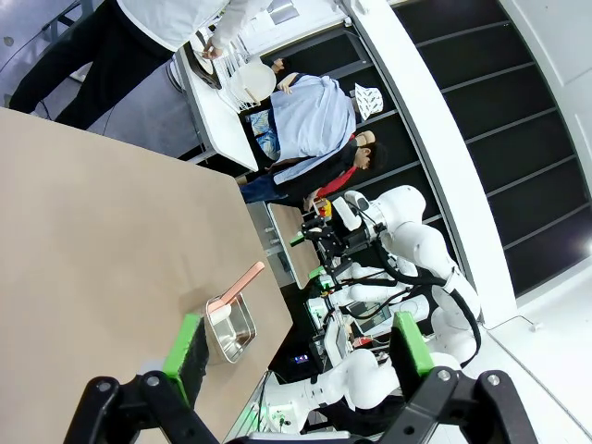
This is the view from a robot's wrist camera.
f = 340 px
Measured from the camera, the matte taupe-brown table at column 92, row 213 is 45 centimeters away.
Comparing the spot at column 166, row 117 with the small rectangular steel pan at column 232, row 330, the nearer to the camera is the small rectangular steel pan at column 232, row 330.
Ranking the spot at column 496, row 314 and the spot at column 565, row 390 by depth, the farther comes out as the spot at column 496, row 314.
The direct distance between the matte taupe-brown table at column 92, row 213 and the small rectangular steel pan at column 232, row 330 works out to 41 centimeters.
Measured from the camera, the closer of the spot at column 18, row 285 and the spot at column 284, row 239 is the spot at column 18, row 285.
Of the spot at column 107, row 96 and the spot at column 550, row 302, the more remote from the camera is the spot at column 550, row 302.
